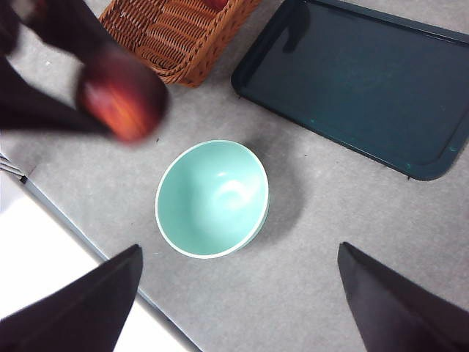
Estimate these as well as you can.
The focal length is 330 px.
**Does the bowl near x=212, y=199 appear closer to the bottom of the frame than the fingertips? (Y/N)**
N.

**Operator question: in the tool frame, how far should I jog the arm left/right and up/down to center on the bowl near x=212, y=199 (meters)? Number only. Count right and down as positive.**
[-0.032, 0.092]

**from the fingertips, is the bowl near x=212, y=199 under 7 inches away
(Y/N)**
N.

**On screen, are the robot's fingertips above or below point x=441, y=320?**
Above.

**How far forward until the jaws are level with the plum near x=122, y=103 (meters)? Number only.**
0.054

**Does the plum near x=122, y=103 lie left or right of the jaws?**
left

